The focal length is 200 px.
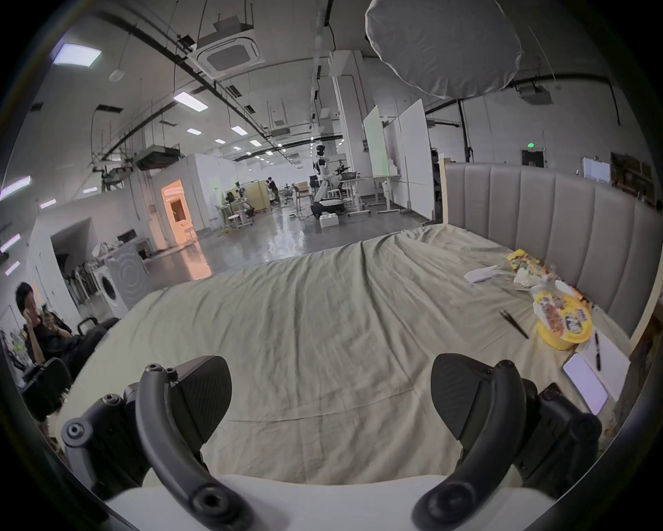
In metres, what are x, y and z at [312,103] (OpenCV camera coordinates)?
(-0.697, -5.896, 5.518)

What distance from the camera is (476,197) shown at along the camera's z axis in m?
0.713

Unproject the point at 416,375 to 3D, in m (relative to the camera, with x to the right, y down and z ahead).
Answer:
(0.155, 0.201, 0.300)

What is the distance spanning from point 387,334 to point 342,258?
459 mm

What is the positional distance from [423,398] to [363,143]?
6096mm

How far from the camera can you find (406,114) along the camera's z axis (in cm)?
226.6

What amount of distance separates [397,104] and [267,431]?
8.629 metres

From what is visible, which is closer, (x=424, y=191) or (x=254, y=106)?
(x=424, y=191)

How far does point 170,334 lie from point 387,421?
713 millimetres

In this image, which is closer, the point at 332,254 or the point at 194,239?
the point at 332,254

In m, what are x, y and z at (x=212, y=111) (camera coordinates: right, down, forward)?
(-4.055, -5.245, 4.476)

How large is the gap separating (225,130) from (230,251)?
18.307 ft

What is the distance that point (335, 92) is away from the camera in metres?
4.538

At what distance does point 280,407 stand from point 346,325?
9.53 inches

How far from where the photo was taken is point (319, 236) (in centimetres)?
302.8

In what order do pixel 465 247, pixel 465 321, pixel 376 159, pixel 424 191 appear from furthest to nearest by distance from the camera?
1. pixel 376 159
2. pixel 424 191
3. pixel 465 247
4. pixel 465 321

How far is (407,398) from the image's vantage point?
0.265 metres

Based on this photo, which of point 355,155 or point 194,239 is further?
point 194,239

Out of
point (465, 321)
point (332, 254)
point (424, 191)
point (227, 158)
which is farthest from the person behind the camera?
point (227, 158)

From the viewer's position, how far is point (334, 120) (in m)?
5.952

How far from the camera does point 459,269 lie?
565 mm

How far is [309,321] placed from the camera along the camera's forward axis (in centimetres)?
50.0

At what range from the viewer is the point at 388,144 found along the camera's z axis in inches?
133.68
